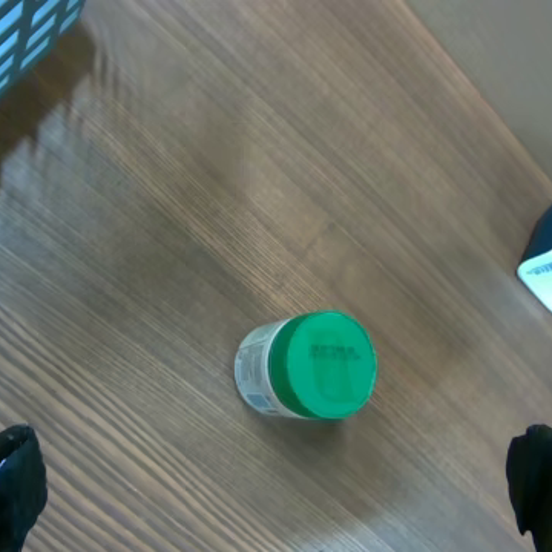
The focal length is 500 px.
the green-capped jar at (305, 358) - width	6.1 cm
